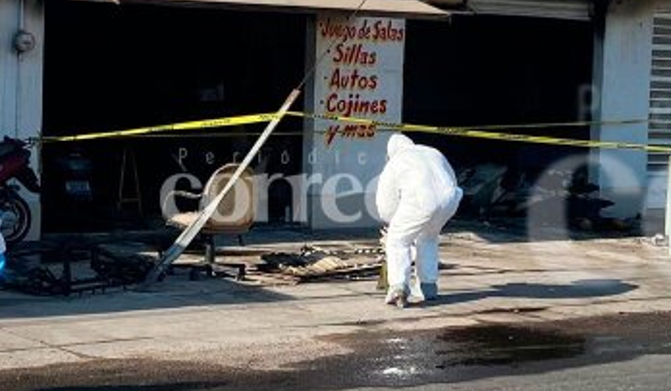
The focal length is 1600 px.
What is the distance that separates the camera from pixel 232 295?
1265 centimetres

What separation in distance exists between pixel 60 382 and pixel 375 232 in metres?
8.64

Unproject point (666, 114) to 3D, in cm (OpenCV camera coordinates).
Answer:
(425, -104, 2070)

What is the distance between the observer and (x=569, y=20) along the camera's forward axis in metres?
19.7

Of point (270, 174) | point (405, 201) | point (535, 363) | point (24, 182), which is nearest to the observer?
point (535, 363)

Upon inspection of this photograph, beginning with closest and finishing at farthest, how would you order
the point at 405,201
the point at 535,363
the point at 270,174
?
the point at 535,363, the point at 405,201, the point at 270,174

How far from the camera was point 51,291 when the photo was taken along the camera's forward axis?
12.2 m

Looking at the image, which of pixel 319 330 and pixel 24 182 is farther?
pixel 24 182

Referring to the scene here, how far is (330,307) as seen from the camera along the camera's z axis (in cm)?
1245

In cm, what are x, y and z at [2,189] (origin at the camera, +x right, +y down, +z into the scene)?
(-304, -5, 1454)

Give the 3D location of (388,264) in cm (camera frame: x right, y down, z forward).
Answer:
(41, 54, 1254)

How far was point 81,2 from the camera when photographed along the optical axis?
1789cm

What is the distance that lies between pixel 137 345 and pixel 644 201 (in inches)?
443

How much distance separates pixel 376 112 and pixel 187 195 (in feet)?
15.8

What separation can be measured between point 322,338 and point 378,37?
725cm

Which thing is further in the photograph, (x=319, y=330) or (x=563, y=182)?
(x=563, y=182)

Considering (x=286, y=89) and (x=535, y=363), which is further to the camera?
(x=286, y=89)

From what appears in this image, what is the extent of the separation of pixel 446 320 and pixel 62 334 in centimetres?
300

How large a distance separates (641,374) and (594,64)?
411 inches

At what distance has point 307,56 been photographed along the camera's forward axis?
17739 millimetres

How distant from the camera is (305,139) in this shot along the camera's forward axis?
17526 mm

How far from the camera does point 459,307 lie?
41.6 ft

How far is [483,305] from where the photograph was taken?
12.9m
